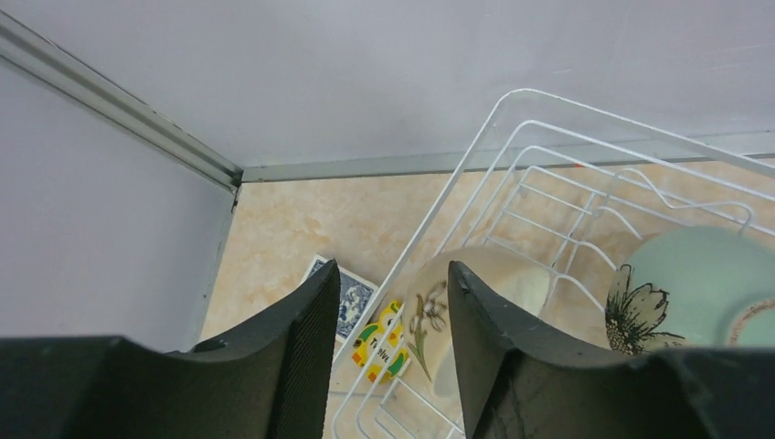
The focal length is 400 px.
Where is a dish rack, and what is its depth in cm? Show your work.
Location: (536, 116)
Edges: (521, 89), (558, 294)
Apparent size = sqrt((558 - 521)^2 + (294 - 89)^2) = 208 px
True size ≈ 18.0 cm
Distance = focal length * true size / apparent size = 400 * 18.0 / 208 = 34.6 cm
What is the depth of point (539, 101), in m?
0.35
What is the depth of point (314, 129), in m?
0.44
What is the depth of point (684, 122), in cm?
34.2
